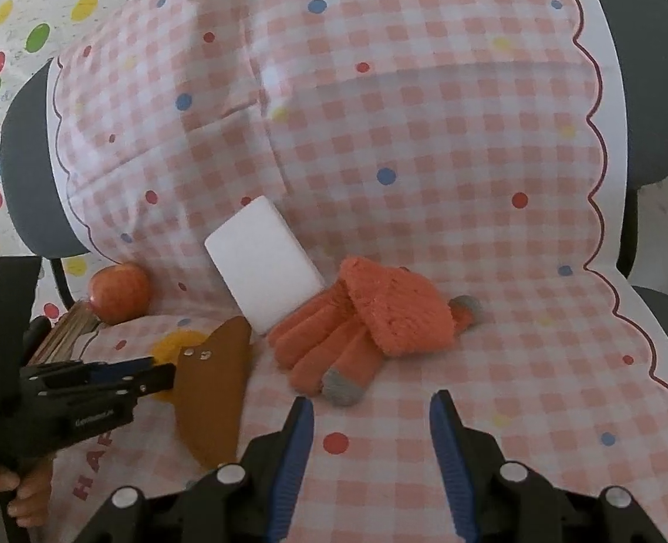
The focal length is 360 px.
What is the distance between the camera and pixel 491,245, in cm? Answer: The camera is 30.4 cm from pixel 491,245.
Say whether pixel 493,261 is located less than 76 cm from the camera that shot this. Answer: yes
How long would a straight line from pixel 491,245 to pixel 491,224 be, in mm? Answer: My estimate is 21 mm.
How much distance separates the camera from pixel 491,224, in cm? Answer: About 29.6 cm.
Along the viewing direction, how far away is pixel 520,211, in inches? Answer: It's 11.1 in away.
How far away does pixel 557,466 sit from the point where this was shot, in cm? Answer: Somewhere near 14.6 cm.
